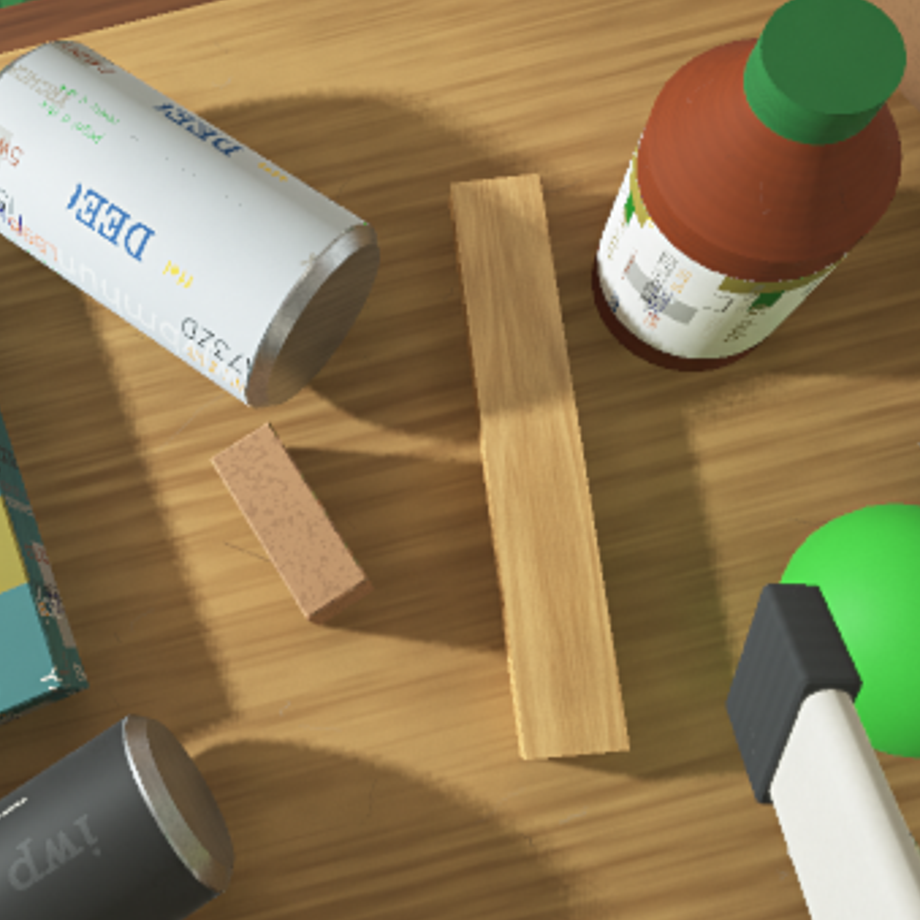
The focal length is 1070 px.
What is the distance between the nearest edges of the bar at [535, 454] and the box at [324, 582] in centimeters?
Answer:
3.8 cm.
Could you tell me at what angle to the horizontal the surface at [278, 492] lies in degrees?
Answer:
0 degrees.
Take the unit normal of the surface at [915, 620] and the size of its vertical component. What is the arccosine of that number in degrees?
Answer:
20 degrees.
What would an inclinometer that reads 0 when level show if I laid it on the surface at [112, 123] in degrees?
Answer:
15 degrees.
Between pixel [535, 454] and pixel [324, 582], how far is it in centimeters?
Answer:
7.6 cm.
